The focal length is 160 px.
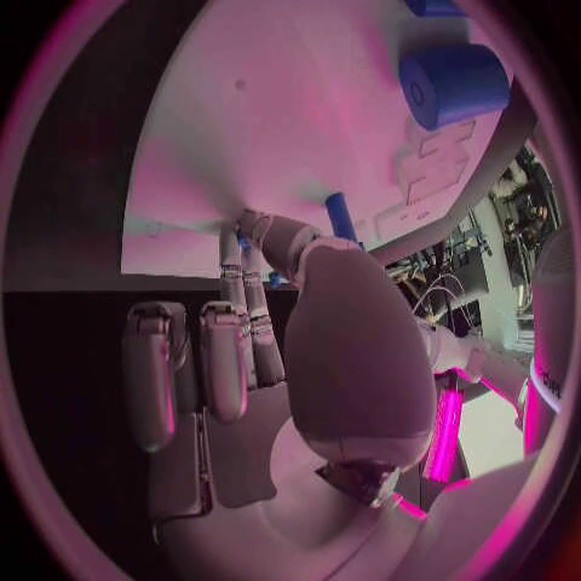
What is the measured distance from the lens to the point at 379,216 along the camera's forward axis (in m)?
0.183

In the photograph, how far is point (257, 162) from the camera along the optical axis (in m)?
0.086

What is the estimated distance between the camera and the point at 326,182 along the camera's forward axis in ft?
0.382

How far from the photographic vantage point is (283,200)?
0.414 ft

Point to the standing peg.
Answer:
[339, 217]

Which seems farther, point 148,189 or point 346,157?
point 346,157

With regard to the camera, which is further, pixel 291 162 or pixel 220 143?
pixel 291 162

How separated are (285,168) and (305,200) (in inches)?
1.57

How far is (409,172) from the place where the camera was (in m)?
0.101

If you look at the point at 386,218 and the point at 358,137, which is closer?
the point at 358,137

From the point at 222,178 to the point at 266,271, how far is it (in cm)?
19.3

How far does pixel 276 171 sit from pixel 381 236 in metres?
0.240

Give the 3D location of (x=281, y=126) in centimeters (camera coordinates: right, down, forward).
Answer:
(-0.2, -6.8, 6.9)

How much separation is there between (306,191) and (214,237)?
3.64 inches

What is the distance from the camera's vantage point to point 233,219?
12.9 cm

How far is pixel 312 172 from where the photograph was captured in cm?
10.5

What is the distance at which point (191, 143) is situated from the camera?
61 millimetres

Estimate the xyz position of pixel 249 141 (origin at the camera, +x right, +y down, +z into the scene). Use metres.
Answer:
(-0.019, -0.064, 0.072)
